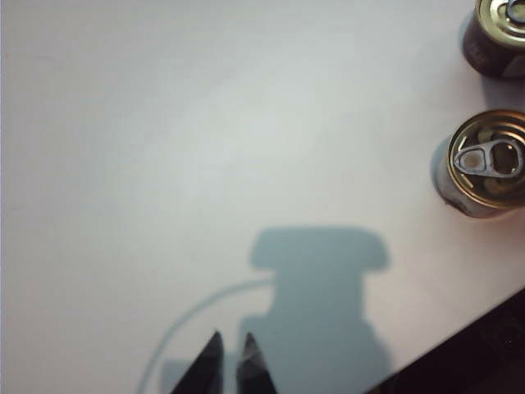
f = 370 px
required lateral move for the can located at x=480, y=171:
right
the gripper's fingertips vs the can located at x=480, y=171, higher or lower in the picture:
lower
